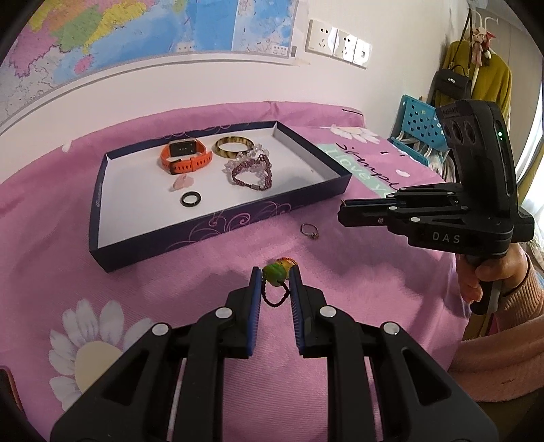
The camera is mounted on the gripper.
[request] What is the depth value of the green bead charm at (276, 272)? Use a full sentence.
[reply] The green bead charm at (276, 272) has a depth from the camera of 12.3 cm.
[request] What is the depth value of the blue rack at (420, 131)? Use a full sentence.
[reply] The blue rack at (420, 131) has a depth from the camera of 66.7 cm.
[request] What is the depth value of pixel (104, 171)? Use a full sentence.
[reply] Pixel (104, 171) has a depth from the camera of 20.5 cm.
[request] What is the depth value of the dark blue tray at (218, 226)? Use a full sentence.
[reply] The dark blue tray at (218, 226) has a depth from the camera of 18.3 cm.
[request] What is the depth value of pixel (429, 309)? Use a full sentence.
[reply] Pixel (429, 309) has a depth from the camera of 15.5 cm.
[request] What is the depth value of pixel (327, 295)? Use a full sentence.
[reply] Pixel (327, 295) has a depth from the camera of 16.4 cm.
